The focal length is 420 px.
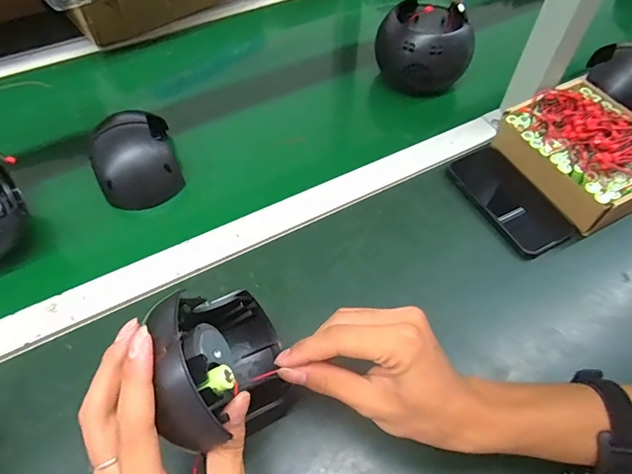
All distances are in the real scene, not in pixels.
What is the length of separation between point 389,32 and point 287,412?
0.49 m

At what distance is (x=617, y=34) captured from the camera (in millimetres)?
887

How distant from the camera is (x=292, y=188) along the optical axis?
103.8 cm

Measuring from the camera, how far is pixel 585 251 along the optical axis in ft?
1.47

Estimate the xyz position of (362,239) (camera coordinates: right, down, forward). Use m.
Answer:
(0.051, 0.003, 0.460)

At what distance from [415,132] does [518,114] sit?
189 millimetres

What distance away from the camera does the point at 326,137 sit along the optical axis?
1015 mm

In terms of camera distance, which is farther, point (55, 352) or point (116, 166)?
point (116, 166)

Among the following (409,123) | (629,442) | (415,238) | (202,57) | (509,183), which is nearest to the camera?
(629,442)

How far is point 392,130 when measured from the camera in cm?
69.4

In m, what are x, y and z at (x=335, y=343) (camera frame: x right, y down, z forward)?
(0.013, 0.068, 0.271)

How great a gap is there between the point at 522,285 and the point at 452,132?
227 mm

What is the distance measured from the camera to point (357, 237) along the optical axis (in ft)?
1.51

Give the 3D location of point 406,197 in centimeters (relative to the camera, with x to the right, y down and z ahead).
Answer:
(10.5, -4.5, 48.6)

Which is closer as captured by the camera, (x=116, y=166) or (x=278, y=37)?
(x=116, y=166)

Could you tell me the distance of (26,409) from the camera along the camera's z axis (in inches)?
14.56

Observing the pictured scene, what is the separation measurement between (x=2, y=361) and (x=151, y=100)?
54.8 cm

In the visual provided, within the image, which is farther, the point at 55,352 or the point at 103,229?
the point at 103,229

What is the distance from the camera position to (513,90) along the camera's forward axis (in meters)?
0.56

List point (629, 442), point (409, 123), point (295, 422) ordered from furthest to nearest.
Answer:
1. point (409, 123)
2. point (295, 422)
3. point (629, 442)

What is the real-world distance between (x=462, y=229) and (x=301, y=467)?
295 mm

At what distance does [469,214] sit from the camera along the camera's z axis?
0.48 meters

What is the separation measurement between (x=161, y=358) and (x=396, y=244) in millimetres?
294
